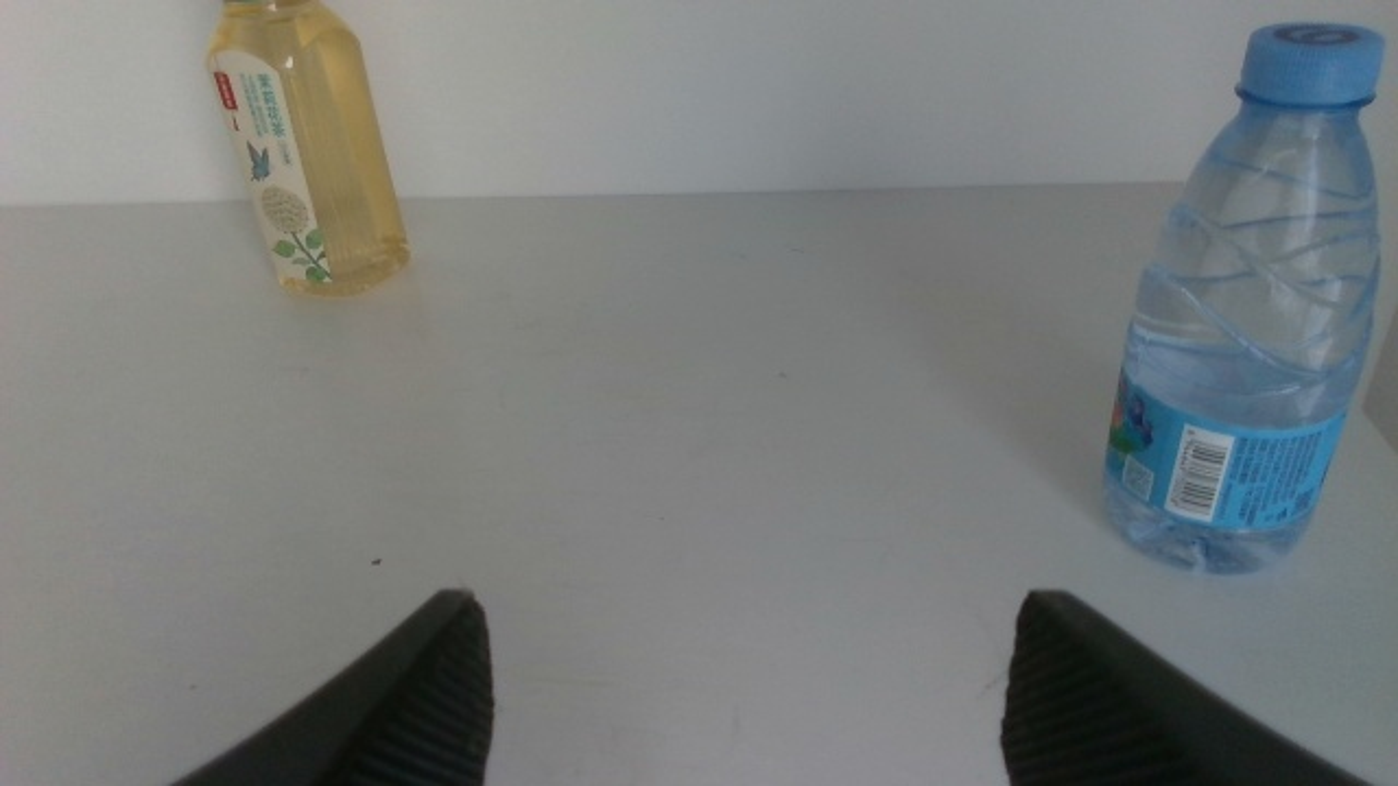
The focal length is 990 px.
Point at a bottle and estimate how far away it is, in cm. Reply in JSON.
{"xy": [285, 46], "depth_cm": 46.3}
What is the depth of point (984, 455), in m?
0.389
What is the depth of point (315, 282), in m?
0.527
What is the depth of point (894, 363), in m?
0.446
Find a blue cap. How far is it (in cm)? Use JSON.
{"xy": [1313, 62], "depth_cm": 24.7}
